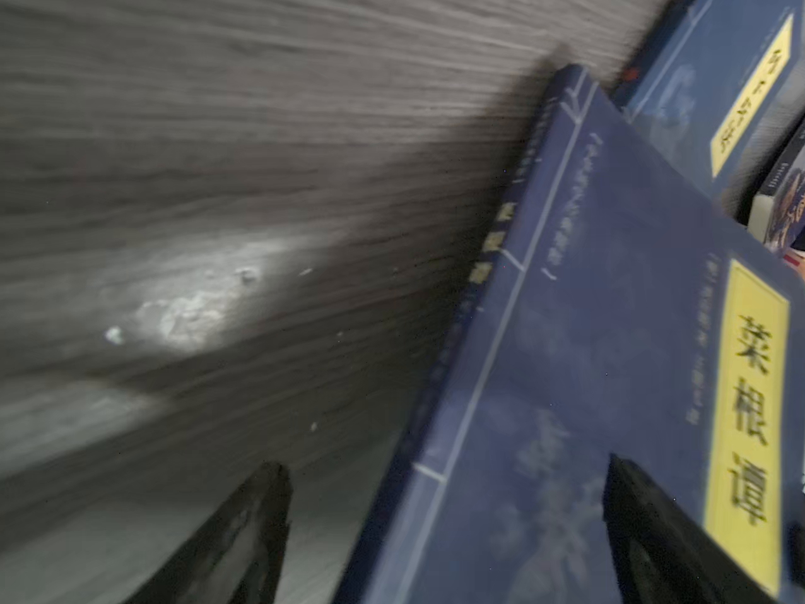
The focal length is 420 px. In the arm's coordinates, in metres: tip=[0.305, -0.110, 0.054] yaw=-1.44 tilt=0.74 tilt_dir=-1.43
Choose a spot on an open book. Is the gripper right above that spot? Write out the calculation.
Open book: pixel (578, 376)
Where the gripper would land: (441, 488)
Gap right in the picture ≈ 0.050 m
Gap up in the picture ≈ 0.003 m
Picture right, in the arm's axes = (cos(yaw), sin(yaw)) = (cos(-1.44), sin(-1.44)) = (0.130, -0.991)
Picture up, in the arm's axes = (-sin(yaw), cos(yaw)) = (0.991, 0.130)
Move = gap right × picture right + gap up × picture up = 0.050 × (0.130, -0.991) + 0.003 × (0.991, 0.130) = (0.009, -0.049) m
Target = tip + move = (0.305, -0.110) + (0.009, -0.049) = (0.314, -0.159) m
Distance to move = √(0.009² + (-0.049)²) = 0.050 m
Lined up (within 0.02 m)? 0.050 ≥ 0.02, so no
